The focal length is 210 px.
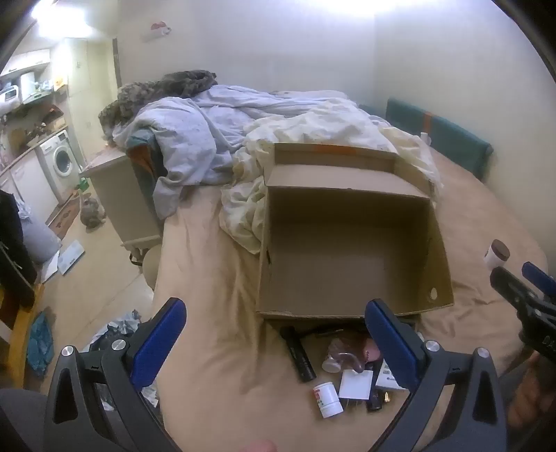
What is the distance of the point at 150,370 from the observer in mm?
61

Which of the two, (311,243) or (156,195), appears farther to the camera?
(156,195)

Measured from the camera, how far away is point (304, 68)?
4.295ft

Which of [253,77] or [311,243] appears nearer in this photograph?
[311,243]

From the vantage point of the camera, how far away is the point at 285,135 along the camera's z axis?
0.488 m

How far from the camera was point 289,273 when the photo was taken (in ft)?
1.159

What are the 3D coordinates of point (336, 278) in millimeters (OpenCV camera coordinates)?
(102, 70, 345)

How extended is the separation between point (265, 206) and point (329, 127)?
32.4cm

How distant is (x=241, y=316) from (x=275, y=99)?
897 millimetres

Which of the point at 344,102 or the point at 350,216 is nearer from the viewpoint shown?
the point at 350,216

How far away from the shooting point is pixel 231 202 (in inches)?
18.10

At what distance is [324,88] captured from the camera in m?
1.441

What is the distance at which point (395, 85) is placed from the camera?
46.48 inches

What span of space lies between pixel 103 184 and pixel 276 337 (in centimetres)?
87.2

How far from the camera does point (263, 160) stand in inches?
18.54

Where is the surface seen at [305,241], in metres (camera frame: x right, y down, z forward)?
(0.054, 0.008, 0.381)

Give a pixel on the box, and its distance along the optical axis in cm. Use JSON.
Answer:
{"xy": [348, 264], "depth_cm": 35.6}

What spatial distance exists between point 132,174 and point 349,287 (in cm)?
80.1
